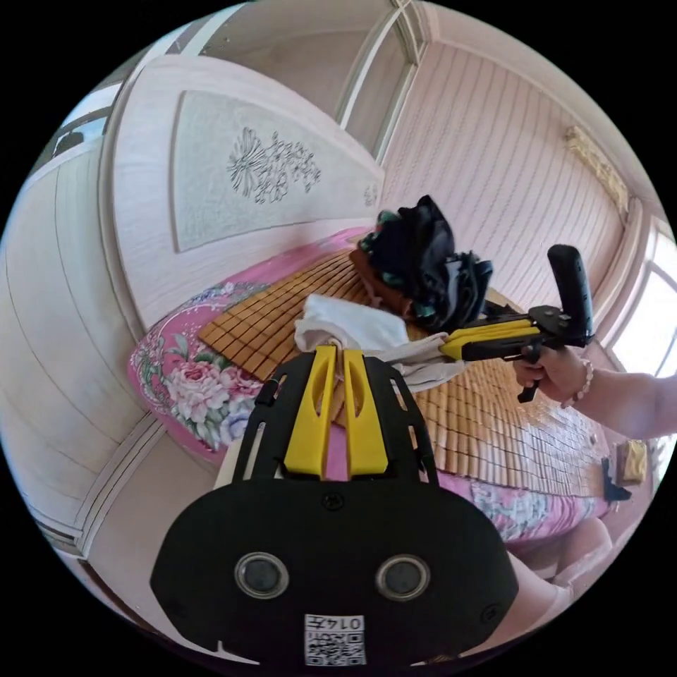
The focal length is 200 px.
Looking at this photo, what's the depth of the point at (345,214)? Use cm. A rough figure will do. approx. 108 cm
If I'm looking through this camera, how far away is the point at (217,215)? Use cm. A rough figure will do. approx. 37 cm
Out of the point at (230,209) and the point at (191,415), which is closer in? the point at (191,415)
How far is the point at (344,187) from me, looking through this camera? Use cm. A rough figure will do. approx. 91 cm
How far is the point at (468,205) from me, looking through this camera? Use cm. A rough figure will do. approx. 146 cm
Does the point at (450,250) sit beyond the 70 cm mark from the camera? no
